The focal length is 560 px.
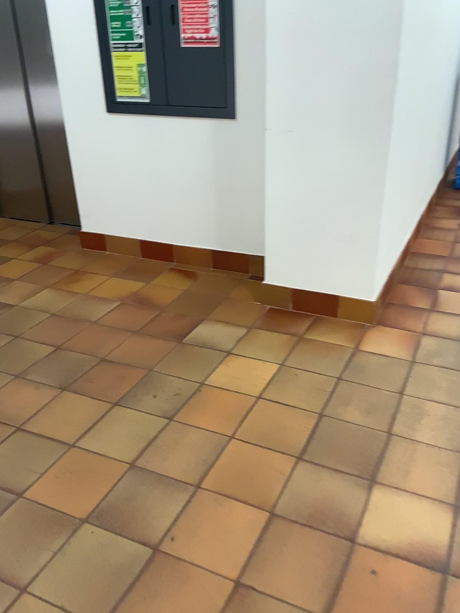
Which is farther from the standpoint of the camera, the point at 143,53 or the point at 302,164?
the point at 143,53

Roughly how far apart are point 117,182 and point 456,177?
9.10 ft

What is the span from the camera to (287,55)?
7.58ft

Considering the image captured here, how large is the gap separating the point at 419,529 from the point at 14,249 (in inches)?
121

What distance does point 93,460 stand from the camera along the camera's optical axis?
189cm

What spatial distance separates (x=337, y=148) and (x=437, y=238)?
5.13 feet

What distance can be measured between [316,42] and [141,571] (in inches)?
78.8

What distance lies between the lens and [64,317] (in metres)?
2.82

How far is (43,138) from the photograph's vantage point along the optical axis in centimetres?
391

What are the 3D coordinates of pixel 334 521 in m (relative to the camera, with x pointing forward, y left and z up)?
(1.65, -0.31, -0.63)

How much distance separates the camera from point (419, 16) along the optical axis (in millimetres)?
2329

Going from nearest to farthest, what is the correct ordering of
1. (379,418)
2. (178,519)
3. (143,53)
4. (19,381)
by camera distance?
1. (178,519)
2. (379,418)
3. (19,381)
4. (143,53)

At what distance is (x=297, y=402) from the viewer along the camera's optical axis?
215 cm

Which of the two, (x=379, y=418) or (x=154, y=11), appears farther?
(x=154, y=11)

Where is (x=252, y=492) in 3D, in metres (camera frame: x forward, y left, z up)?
(1.75, -0.07, -0.58)

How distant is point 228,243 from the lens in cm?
326

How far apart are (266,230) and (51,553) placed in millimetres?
1713

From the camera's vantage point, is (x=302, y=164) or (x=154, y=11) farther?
(x=154, y=11)

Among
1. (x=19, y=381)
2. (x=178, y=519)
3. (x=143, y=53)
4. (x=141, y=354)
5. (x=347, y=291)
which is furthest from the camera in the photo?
(x=143, y=53)

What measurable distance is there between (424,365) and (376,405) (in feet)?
1.20

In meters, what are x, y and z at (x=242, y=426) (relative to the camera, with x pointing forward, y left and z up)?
(2.03, -0.04, -0.43)

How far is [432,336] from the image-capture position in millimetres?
2562

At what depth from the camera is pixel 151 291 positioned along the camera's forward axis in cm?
306
